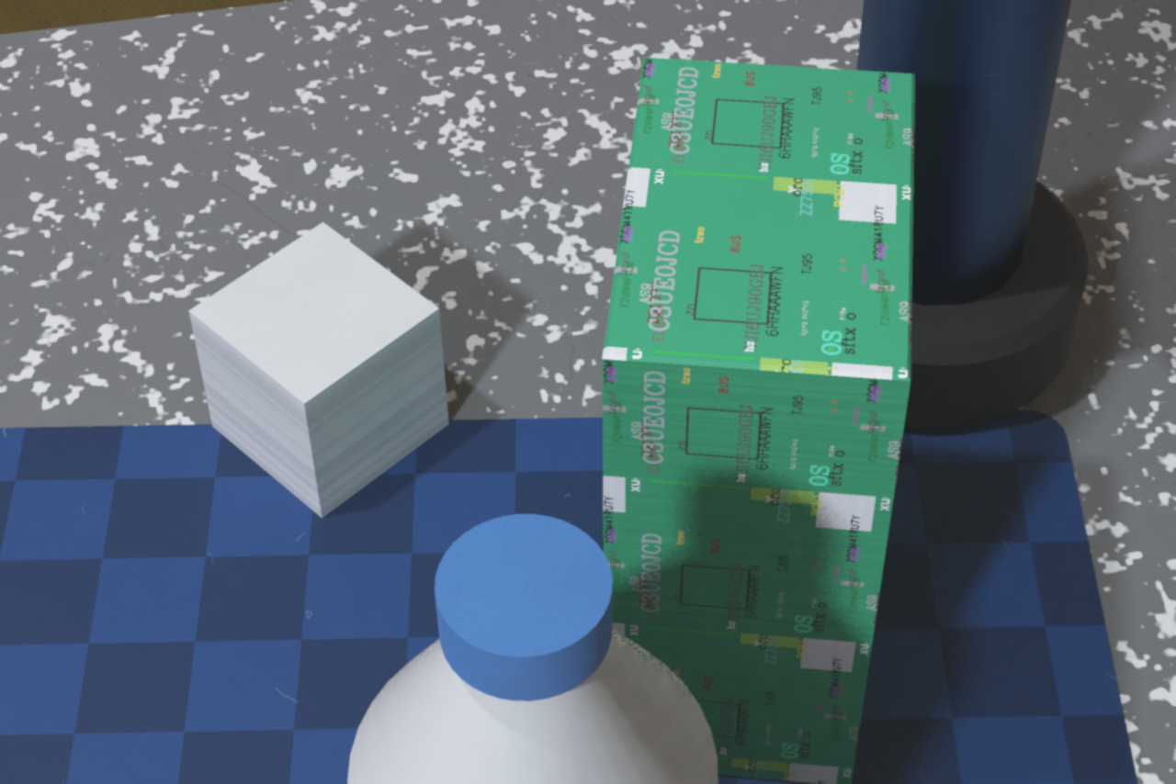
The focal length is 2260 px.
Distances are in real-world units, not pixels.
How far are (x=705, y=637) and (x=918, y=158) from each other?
15.1 cm

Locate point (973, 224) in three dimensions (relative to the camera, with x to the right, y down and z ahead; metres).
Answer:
(0.105, -0.046, 0.616)

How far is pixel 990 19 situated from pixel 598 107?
21.1cm

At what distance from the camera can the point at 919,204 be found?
2.010 ft

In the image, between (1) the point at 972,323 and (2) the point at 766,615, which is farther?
(1) the point at 972,323

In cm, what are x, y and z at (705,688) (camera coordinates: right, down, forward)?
(2.9, 7.2, 54.9)

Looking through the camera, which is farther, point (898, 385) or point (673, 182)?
point (673, 182)

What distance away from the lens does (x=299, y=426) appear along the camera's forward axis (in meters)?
0.61

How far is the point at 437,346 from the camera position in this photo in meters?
0.63

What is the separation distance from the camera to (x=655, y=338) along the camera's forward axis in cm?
46.6

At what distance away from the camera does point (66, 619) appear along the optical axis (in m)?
0.61

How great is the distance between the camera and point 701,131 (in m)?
0.51

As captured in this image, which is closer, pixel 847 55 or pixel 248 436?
pixel 248 436

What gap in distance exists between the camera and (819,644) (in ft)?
1.74

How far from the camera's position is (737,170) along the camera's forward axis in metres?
0.50

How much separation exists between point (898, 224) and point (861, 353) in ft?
0.13

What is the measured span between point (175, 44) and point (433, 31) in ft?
0.29

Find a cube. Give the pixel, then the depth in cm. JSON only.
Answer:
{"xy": [322, 367], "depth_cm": 60.7}
